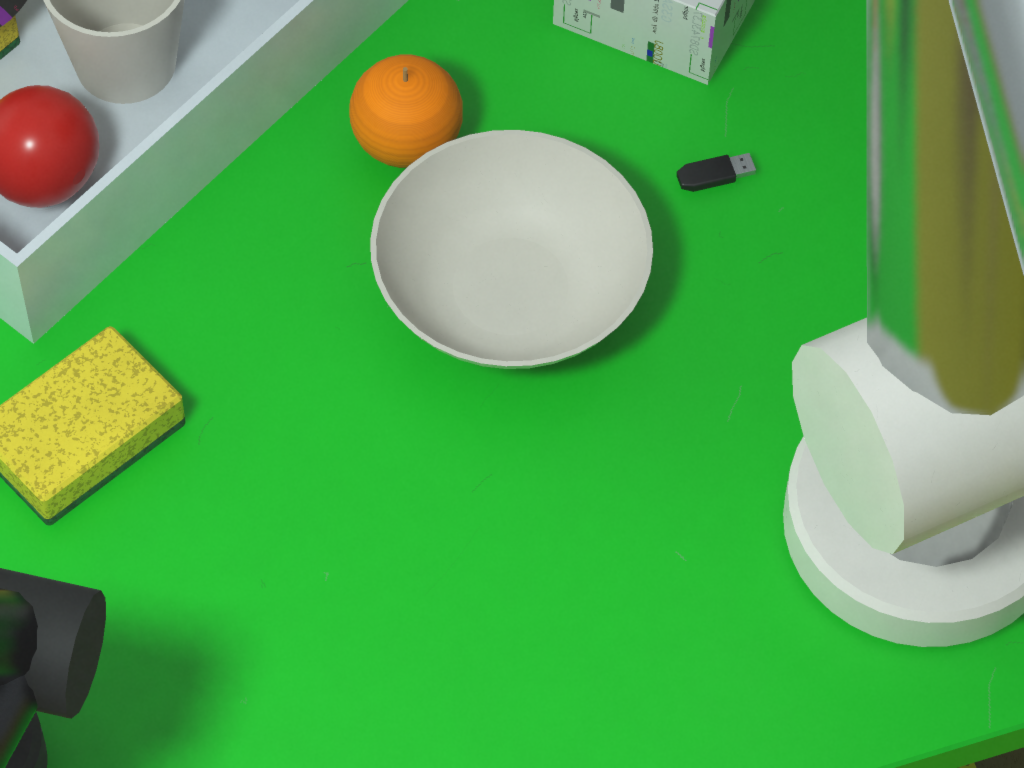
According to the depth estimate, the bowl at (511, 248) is 172 centimetres from the camera.
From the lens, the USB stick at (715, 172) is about 174 centimetres away.
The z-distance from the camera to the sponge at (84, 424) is 163 centimetres.
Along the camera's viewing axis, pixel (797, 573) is 163 centimetres out.
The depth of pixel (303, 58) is 175 centimetres.
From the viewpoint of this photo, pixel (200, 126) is 170 centimetres away.
